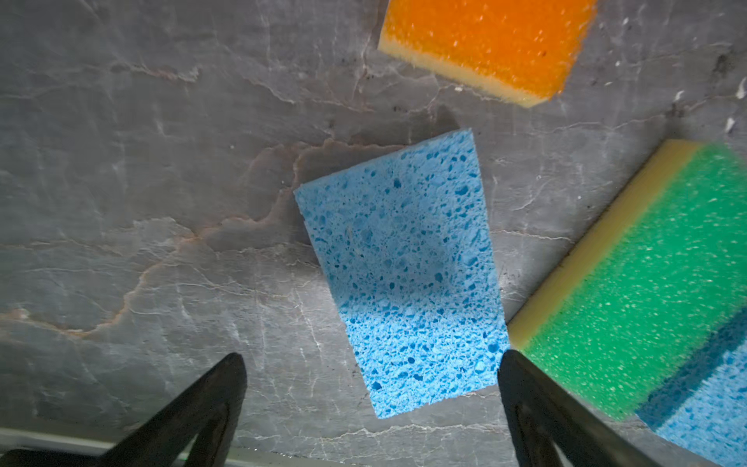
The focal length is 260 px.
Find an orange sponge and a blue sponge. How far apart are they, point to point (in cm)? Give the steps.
Orange sponge: pixel (507, 47), depth ≈ 9.2 cm
Blue sponge: pixel (395, 216), depth ≈ 11.3 cm
Gap in the image plane ≈ 6.7 cm
Depth gap = 11.3 - 9.2 = 2.1 cm
Distance = √(gap in the image plane² + depth gap²) = √(6.7² + 2.1²) = 7.0 cm
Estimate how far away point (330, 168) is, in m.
0.119
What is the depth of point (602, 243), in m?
0.120
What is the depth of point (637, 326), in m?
0.121
